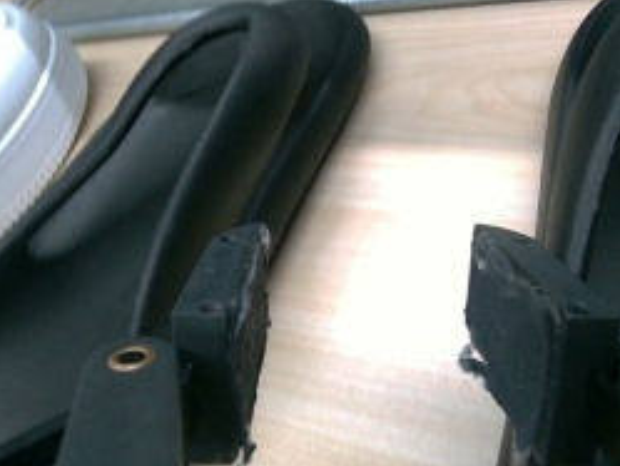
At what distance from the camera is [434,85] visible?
0.230 m

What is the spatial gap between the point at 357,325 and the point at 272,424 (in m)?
0.039

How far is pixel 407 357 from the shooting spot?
15.6 centimetres

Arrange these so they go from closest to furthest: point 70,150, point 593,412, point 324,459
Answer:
1. point 593,412
2. point 324,459
3. point 70,150

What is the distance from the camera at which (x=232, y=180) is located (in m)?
0.174

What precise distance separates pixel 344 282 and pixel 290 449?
0.055 meters

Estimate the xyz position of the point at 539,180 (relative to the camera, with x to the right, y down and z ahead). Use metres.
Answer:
(0.078, -0.018, 0.181)

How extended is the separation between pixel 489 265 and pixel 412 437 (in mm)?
71

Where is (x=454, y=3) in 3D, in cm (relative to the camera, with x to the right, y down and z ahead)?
(7.0, -11.1, 26.0)

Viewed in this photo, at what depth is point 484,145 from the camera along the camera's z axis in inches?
7.83

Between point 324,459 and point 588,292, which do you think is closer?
point 588,292

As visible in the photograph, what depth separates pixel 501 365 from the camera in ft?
0.281

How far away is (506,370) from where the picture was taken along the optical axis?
8.4cm

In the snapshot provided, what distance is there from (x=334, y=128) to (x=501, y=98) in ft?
0.220

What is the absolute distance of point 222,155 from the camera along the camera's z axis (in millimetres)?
172

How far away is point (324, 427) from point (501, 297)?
0.083m

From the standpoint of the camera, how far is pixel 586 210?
107 millimetres

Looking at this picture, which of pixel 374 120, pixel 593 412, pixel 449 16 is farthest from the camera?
pixel 449 16

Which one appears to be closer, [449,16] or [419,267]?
[419,267]

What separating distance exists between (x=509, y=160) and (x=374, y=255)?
60 millimetres

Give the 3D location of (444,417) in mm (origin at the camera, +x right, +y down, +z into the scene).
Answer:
(36, 49, 143)

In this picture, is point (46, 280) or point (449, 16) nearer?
point (46, 280)

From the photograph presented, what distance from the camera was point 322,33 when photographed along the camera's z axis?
0.238 meters
